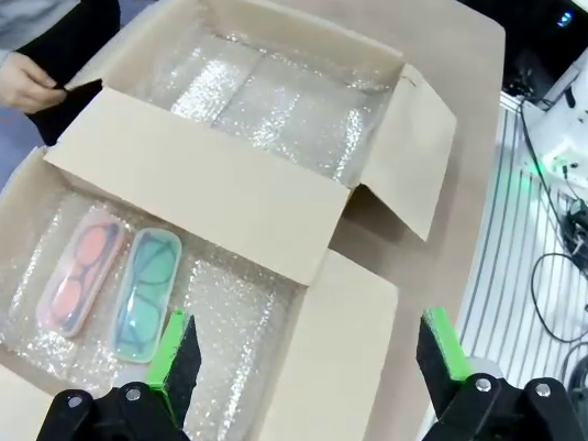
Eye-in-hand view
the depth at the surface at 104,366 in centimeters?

41.8 cm

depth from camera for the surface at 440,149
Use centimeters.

53.6 cm

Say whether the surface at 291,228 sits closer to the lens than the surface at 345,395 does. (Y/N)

N

